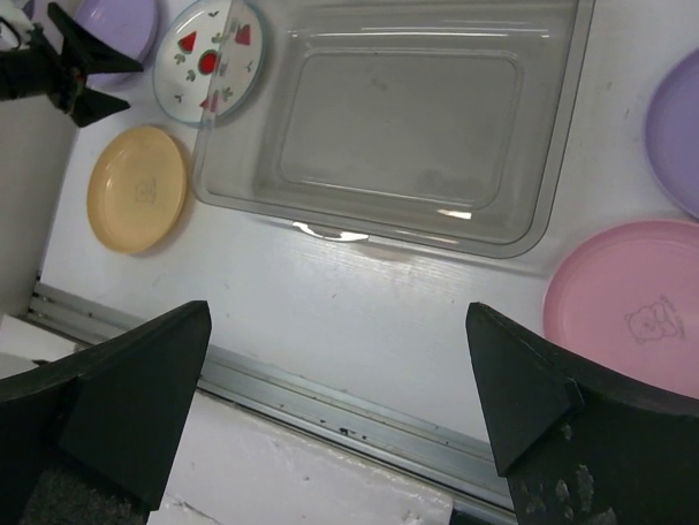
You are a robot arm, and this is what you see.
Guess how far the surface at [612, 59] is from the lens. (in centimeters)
47 centimeters
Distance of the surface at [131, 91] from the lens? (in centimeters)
75 centimeters
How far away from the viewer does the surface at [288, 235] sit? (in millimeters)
599 millimeters
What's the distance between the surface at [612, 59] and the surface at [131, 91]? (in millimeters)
703 millimeters
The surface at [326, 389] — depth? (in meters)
0.56 meters
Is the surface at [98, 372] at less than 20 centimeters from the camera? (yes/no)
yes
